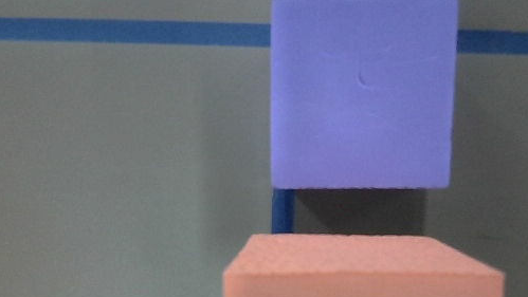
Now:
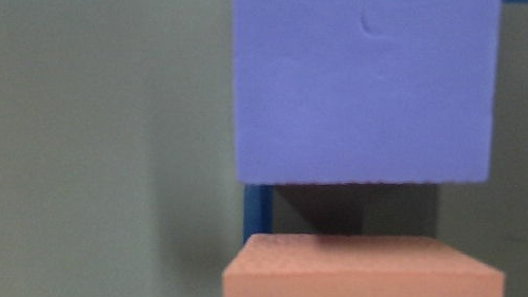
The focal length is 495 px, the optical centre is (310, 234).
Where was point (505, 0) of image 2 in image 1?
[477, 50]
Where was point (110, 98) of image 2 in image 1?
[173, 126]
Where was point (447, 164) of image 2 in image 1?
[419, 175]
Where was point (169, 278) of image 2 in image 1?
[215, 265]
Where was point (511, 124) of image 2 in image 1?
[484, 145]
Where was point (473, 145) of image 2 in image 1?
[438, 161]
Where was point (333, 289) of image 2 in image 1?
moved
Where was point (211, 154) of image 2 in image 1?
[248, 169]
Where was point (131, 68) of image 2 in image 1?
[189, 103]
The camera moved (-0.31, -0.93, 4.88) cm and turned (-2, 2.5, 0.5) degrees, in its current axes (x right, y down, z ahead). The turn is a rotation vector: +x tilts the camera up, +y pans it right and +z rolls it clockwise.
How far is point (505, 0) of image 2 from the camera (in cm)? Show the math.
Match in image 1: (477, 50)
Lens distortion: small
With the camera's turn undone = (477, 50) rotated by (2, -2.5, -0.5) degrees = (454, 31)
Parallax in x = 454 - 505 = -51 px
Pixels from centre = 454 - 310 = 144 px
Depth = (focal length · move right - pixels from centre · move ahead) / parallax = (495 · (-0.31) - 144 · 4.88) / (-51) = (-153.45 - 702.72) / (-51) = -856.17 / (-51) = 16.8 cm
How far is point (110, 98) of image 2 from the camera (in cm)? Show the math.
Match in image 1: (173, 126)
Lens distortion: small
With the camera's turn undone = (173, 126) rotated by (2, -2.5, -0.5) degrees = (147, 108)
Parallax in x = 147 - 110 = 37 px
Pixels from centre = 147 - 310 = -163 px
Depth = (focal length · move right - pixels from centre · move ahead) / parallax = (495 · (-0.31) - (-163) · 4.88) / 37 = (-153.45 - (-795.44)) / 37 = 641.99 / 37 = 17.4 cm
